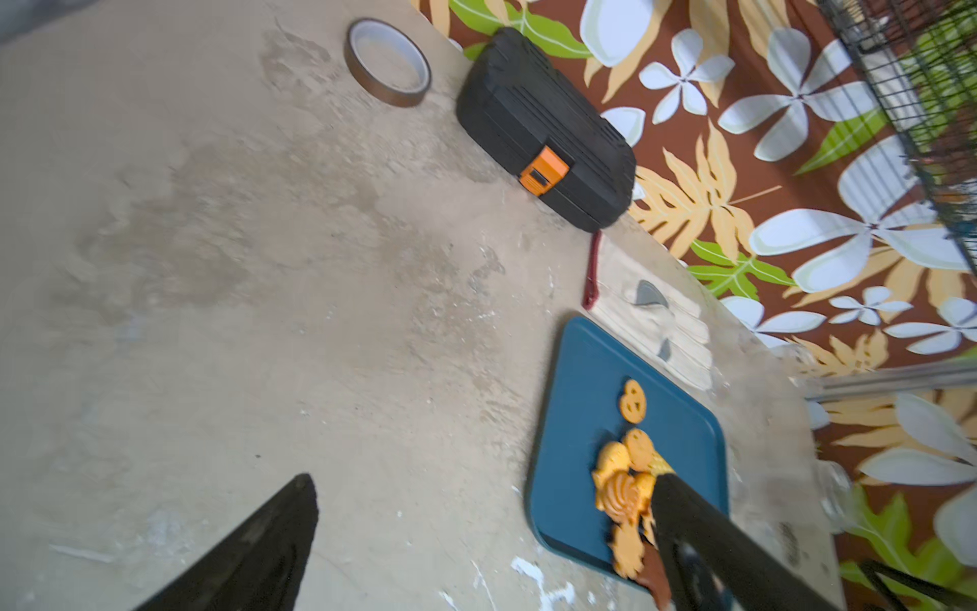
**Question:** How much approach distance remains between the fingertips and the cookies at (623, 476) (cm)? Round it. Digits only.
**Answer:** 16

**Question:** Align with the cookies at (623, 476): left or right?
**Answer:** right

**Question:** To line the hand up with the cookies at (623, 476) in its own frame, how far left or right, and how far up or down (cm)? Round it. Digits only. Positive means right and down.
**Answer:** 13, 21

